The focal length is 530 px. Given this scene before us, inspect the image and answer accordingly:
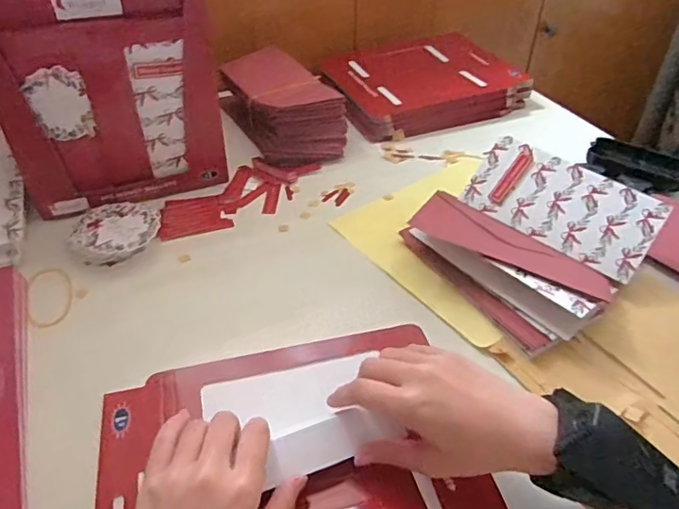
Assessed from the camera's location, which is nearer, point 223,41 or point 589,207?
point 589,207

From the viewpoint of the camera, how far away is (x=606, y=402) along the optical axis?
406 millimetres

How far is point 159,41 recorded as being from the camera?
0.496 m

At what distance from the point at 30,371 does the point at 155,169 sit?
0.243 metres

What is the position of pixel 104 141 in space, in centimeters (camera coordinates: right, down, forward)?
(-23.7, -11.4, 53.3)

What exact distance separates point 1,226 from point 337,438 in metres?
0.388

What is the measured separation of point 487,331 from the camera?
1.481ft

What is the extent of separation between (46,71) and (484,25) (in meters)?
0.762

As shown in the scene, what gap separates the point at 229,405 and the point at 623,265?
36.5 cm

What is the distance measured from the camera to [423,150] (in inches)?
27.08

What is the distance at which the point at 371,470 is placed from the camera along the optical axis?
36.9 centimetres

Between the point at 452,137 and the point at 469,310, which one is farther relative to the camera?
the point at 452,137

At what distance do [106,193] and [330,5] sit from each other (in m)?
0.470

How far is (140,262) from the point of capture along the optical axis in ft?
1.688

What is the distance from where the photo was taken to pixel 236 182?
0.616 metres

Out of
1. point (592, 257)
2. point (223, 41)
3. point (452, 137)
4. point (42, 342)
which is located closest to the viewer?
point (42, 342)

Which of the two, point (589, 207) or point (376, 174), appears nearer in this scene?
point (589, 207)

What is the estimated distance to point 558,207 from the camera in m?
0.513

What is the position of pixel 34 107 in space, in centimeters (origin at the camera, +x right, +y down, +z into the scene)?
(-27.7, -13.3, 48.0)

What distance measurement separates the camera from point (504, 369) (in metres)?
0.428

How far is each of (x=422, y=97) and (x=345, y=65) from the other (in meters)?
0.144

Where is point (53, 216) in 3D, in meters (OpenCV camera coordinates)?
(-0.300, -0.040, 0.554)

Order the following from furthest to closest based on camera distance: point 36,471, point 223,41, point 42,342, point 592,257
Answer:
point 223,41 > point 592,257 > point 42,342 > point 36,471
